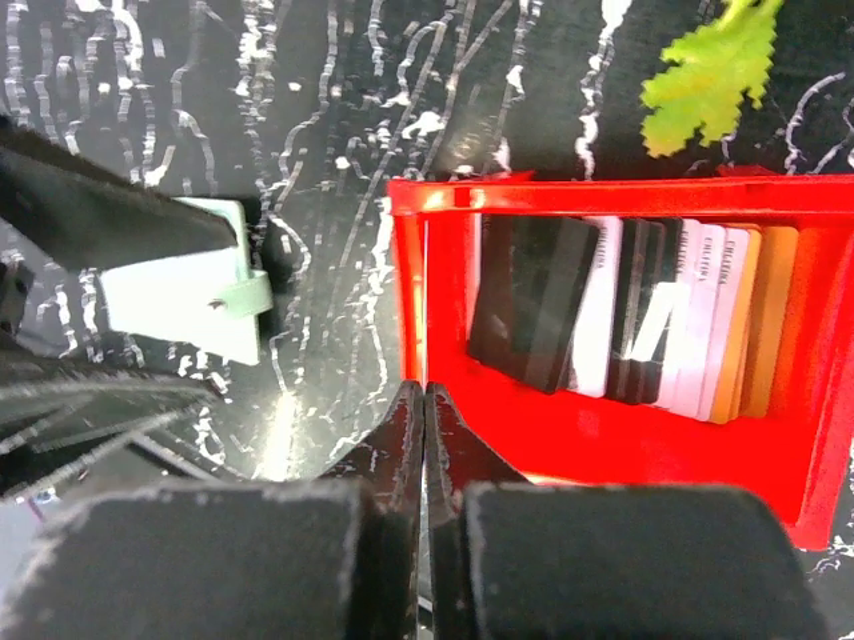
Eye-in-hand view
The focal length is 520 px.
(1) Which way should the wrist camera pan, right or left, to bring the red basket seen at (787, 456) to the middle of the image?
Solution: Right.
(2) If the photo were rotated 180 degrees, which side would the red basket seen at (787, 456) end up on, left or right?
Solution: Left.
(3) If this photo were rotated 360 degrees, which side would the thin credit card seen at (703, 294) be on, left or right?
Solution: Right.
